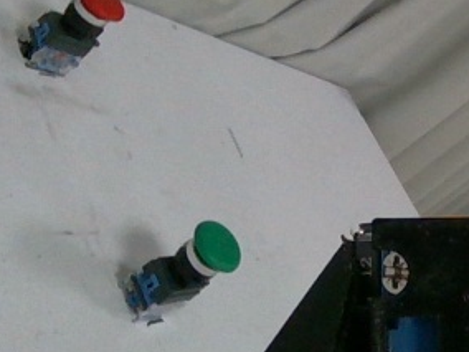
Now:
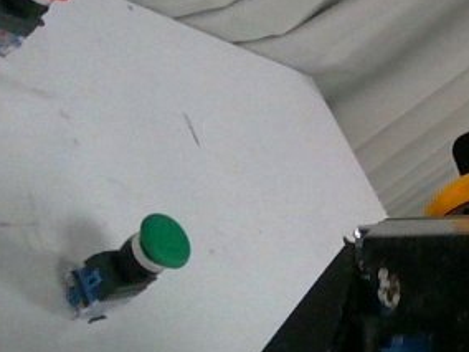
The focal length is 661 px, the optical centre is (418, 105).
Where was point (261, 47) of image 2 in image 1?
[299, 61]
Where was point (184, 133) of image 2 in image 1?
[228, 145]
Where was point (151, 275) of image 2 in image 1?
[204, 279]
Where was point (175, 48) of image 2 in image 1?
[218, 65]
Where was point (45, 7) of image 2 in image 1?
[100, 29]
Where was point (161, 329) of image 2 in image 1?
[213, 332]
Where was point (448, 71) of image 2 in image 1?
out of view
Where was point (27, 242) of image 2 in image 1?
[89, 249]
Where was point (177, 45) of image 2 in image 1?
[219, 62]
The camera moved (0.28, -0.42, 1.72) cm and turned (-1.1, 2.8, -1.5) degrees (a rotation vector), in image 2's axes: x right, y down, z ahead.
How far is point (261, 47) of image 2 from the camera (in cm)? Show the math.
Same point in image 1: (299, 61)
Lens distortion: small
Without the rotation = (299, 61) rotated by (1.1, -2.8, 1.5) degrees = (267, 44)
Parallax in x = 267 - 261 = 6 px, too small to triangulate
Estimated depth ≈ 87.1 cm
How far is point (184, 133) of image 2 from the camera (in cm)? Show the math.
Same point in image 1: (228, 145)
Lens distortion: small
Without the rotation = (228, 145) rotated by (1.1, -2.8, 1.5) degrees = (192, 127)
Parallax in x = 192 - 184 = 8 px, too small to triangulate
Estimated depth ≈ 63.5 cm
